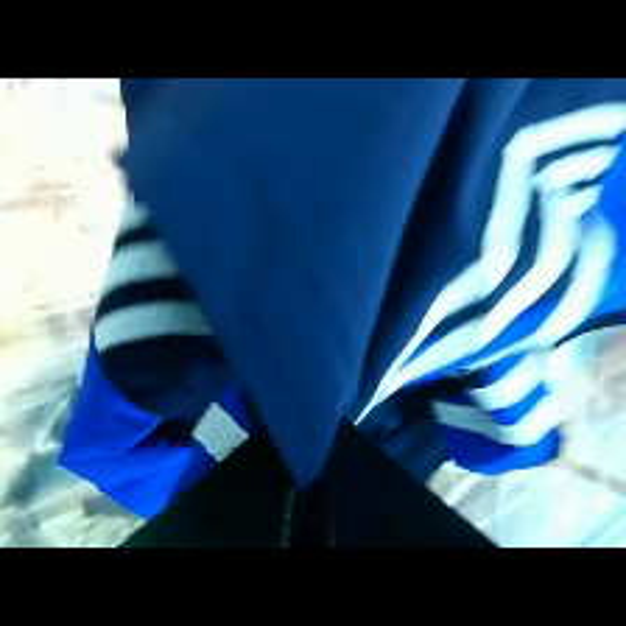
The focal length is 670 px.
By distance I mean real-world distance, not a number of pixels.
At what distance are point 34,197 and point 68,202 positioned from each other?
10 mm

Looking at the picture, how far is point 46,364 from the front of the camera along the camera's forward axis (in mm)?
219

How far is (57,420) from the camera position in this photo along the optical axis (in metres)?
0.225

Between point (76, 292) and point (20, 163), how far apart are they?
43 mm

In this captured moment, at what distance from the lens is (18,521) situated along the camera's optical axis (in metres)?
0.226

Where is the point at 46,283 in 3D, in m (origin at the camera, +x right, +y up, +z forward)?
(-0.078, 0.013, 0.214)

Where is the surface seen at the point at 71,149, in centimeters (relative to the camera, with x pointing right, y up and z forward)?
(-6.9, 5.5, 21.0)

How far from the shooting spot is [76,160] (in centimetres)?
21.2

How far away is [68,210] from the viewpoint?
21.4 centimetres

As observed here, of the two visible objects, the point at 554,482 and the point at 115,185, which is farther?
the point at 554,482

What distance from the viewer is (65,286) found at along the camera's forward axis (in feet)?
0.714

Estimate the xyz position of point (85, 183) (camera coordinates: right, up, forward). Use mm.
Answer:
(-66, 45, 215)

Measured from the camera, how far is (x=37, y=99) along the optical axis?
201 mm

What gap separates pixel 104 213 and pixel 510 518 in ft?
0.979

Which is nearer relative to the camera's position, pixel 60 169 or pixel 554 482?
pixel 60 169

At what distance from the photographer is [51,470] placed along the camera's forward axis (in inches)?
8.95

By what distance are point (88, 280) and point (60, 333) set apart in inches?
0.77

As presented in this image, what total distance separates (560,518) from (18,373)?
355 mm

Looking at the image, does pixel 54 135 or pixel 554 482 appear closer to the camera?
pixel 54 135

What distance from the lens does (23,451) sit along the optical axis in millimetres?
221

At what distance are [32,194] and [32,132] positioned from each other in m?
0.018
